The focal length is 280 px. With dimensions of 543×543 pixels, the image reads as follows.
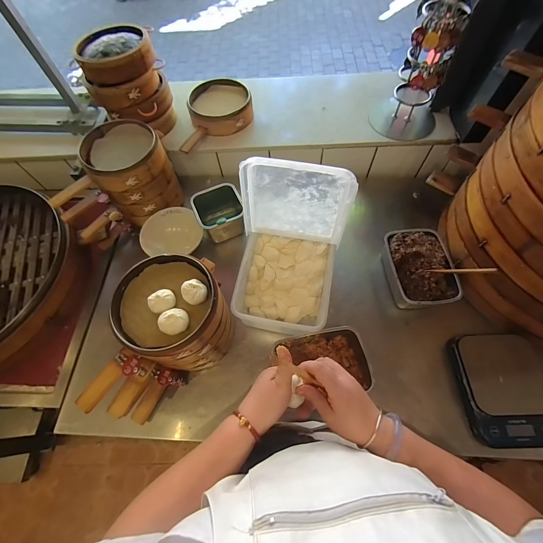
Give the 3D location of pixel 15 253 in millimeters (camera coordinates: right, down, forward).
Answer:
(-649, -45, 701)

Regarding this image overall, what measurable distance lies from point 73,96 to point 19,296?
0.574 metres

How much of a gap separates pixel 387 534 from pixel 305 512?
0.067 m

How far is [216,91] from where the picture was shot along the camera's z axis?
2.687 feet

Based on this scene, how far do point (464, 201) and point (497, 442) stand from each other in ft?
1.623

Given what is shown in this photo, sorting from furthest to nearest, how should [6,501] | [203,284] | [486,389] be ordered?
[6,501], [486,389], [203,284]

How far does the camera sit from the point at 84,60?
25.38 inches

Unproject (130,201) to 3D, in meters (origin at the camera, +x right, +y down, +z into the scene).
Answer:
(-0.349, -0.173, 0.682)

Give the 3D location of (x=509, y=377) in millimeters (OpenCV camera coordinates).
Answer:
(472, 210, 549)

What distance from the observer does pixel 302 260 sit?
0.663m

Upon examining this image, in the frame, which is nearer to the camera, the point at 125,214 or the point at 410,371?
the point at 410,371

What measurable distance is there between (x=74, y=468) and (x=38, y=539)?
0.241m

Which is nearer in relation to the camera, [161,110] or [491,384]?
[491,384]

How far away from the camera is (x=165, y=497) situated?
0.321 meters

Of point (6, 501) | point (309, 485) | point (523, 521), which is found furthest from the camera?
point (6, 501)

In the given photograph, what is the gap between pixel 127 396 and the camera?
1.538 feet

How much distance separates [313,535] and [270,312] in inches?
17.08

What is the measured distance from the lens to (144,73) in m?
0.683

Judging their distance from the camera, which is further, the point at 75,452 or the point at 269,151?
the point at 75,452

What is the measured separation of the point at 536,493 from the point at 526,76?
159.7cm

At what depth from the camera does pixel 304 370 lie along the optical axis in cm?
39.0

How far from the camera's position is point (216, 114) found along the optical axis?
776mm

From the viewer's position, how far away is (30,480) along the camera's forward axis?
46.38 inches
